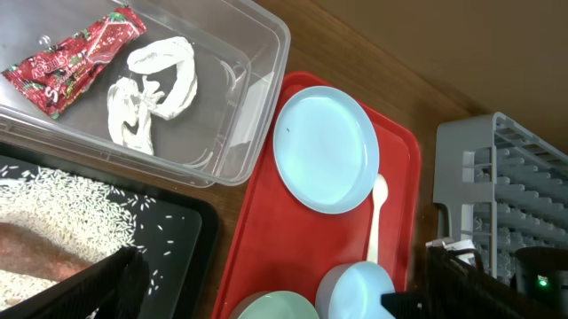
[request] How far forward of the tool tip is the red wrapper, along the tool axis (inches)? Round it. Leave out the unit.
[reply] 8
[request] What left-right and up-down translation of the end effector aligns it with the red wrapper, leaving depth alone (inches)? Round it.
[reply] 9 left, 1 up
[request] left or right to line up w/ the red plastic tray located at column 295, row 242?
[reply] right
[request] I need the approach-axis distance from the fingertips to the spoon located at column 379, row 189. Use inches. Round it. Leave out the unit.
[reply] 13
[request] What side-to-side motion aligns the claw with the spoon located at column 379, row 189 (inches)? Round it.
[reply] 6 right
